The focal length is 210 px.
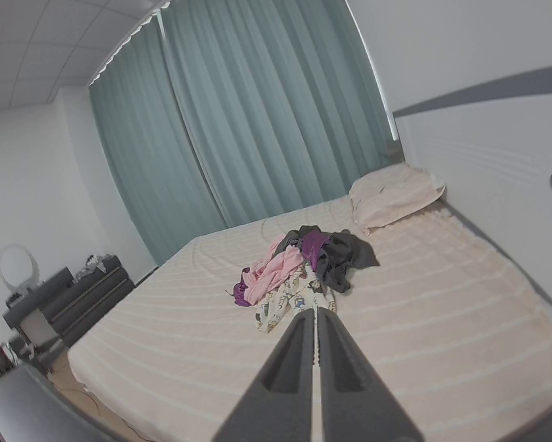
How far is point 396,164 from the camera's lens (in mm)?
1222

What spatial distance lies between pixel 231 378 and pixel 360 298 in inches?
16.00

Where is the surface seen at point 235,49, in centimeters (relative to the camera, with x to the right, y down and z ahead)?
(-40.7, -147.3, 148.4)

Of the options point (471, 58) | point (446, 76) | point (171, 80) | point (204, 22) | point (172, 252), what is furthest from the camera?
point (172, 252)

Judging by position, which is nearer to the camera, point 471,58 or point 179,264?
point 471,58

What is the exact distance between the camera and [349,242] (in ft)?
2.396

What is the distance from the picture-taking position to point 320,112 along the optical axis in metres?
1.536

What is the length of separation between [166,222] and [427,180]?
273.4 cm

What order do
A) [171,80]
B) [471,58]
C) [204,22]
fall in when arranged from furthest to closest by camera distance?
[171,80] > [204,22] > [471,58]

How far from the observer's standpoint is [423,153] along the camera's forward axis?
79.5 centimetres

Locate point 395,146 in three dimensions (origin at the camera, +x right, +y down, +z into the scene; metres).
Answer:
(0.869, -0.544, 1.302)

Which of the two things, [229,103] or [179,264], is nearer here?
[179,264]

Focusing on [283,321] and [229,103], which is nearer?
[283,321]

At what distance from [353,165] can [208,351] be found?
1628mm

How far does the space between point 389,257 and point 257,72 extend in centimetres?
172.7

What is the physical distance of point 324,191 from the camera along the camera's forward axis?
5.853 ft

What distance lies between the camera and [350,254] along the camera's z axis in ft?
2.286

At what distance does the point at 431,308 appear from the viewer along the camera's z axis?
392 mm

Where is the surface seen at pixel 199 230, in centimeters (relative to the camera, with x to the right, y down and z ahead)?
(-89.1, 11.2, 240.7)

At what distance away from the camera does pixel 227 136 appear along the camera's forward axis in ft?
6.033

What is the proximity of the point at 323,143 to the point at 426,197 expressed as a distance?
1088mm

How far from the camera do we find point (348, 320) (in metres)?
0.494

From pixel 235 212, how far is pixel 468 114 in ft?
6.585
